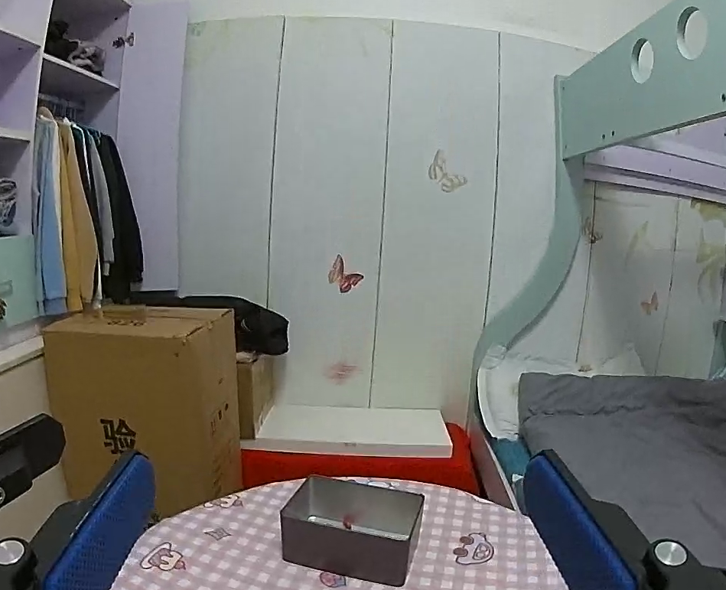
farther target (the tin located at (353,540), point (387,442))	Point (387,442)
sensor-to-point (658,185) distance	1.56 m
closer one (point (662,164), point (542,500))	Point (542,500)
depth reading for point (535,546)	0.49 m
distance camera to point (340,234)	1.65 m
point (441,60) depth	1.55 m
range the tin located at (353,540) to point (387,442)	1.03 m
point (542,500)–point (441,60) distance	1.72 m
